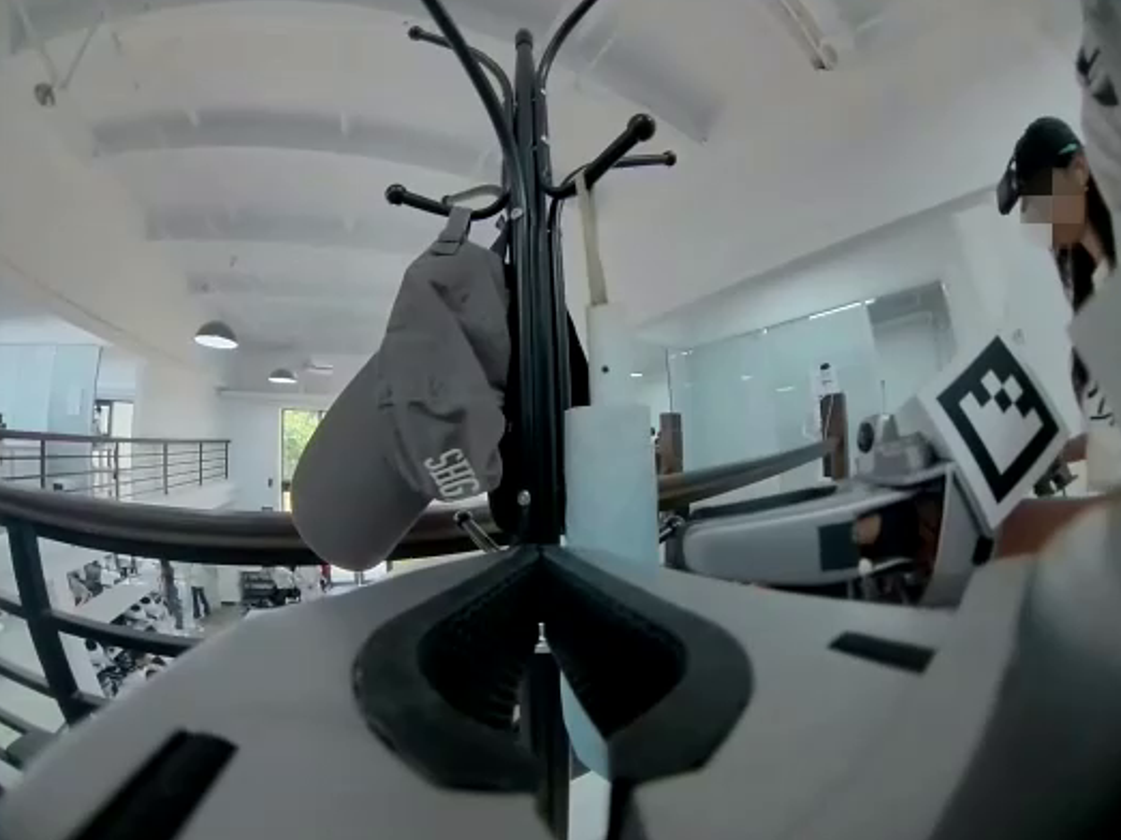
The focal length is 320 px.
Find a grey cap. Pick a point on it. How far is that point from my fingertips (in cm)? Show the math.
Where the fingertips would meet: at (560, 532), depth: about 11.0 cm
Grey cap: at (417, 398), depth: about 18.6 cm
Forward = object depth - fingertip depth = 18.6 - 11.0 = 7.6 cm
Right of the fingertips: about -8.0 cm
Down from the fingertips: about -4.5 cm
Distance = sqrt(forward^2 + right^2 + down^2) = sqrt(7.6^2 + (-8.0)^2 + (-4.5)^2) = 11.9 cm
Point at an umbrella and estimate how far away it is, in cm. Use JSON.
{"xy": [608, 478], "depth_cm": 18.9}
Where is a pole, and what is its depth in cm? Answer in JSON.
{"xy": [533, 303], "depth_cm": 26.0}
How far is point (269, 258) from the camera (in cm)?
333.4
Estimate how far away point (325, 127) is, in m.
2.13
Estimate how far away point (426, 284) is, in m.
0.20
